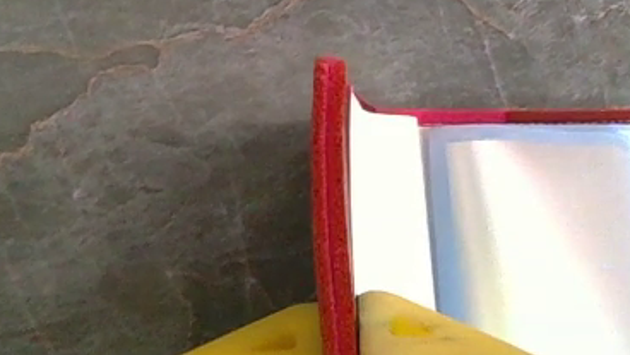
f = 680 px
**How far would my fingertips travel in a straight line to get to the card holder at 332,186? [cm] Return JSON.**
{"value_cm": 3.2}

